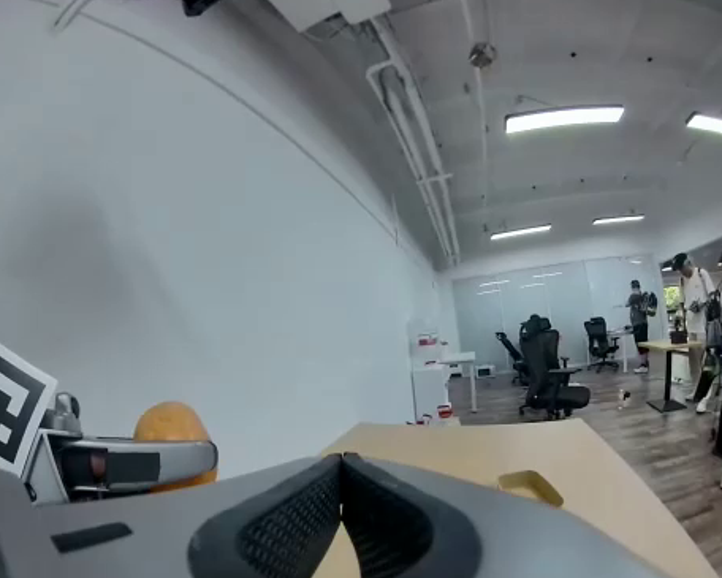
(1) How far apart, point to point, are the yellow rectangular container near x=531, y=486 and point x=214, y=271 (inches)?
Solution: It's about 37in.
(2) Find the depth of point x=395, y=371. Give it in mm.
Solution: It's 1665mm away.
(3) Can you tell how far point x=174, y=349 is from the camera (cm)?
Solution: Estimated at 42cm.
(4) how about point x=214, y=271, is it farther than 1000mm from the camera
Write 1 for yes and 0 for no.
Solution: 0
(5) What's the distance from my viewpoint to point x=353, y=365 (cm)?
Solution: 113cm from the camera.
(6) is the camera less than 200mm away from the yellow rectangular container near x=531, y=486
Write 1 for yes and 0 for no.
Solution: 0
